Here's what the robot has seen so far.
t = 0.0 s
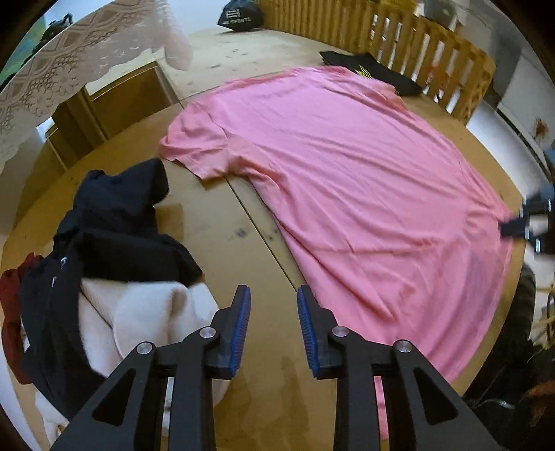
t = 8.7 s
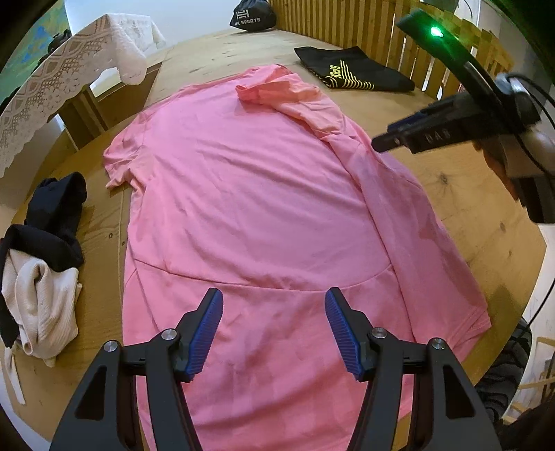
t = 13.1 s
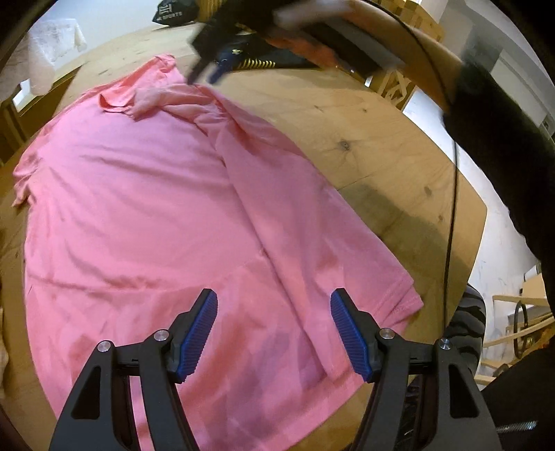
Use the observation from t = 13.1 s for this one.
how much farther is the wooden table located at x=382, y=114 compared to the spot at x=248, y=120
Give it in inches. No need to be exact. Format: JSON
{"answer_in": 5}

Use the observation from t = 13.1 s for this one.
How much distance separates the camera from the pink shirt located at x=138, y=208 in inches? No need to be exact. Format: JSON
{"answer_in": 7}

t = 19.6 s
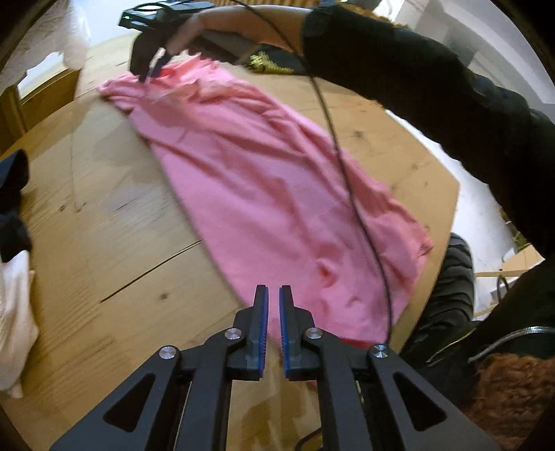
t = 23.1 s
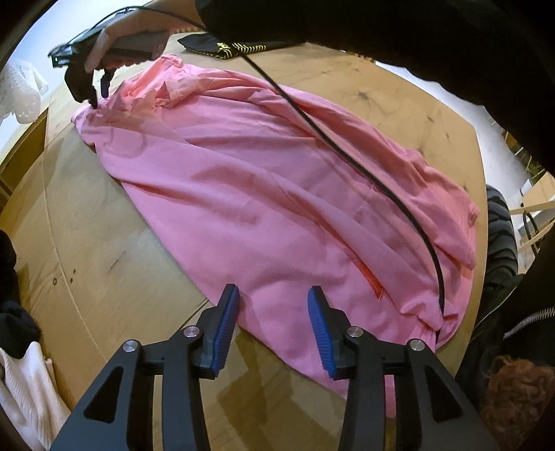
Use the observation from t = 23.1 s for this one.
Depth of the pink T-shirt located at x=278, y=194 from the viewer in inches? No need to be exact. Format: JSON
{"answer_in": 6}

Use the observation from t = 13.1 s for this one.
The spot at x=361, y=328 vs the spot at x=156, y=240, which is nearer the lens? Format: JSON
{"answer": "spot at x=361, y=328"}

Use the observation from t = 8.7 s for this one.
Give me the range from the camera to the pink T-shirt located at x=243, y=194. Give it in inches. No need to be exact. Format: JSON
{"answer_in": 8}

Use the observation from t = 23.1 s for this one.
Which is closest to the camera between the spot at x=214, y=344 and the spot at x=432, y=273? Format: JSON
{"answer": "spot at x=214, y=344"}

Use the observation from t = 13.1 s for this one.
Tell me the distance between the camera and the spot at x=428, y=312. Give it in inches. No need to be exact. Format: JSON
{"answer_in": 7}

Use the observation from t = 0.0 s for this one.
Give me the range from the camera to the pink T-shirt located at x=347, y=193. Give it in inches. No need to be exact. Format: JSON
{"answer_in": 9}

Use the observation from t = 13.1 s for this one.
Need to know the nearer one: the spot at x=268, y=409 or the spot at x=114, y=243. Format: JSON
{"answer": "spot at x=268, y=409"}

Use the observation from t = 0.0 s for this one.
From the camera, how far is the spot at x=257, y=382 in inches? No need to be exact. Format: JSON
{"answer_in": 6}

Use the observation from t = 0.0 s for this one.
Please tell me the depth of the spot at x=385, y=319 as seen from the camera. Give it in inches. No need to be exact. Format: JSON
{"answer_in": 7}

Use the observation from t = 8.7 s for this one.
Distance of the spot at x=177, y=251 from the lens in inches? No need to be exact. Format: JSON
{"answer_in": 7}

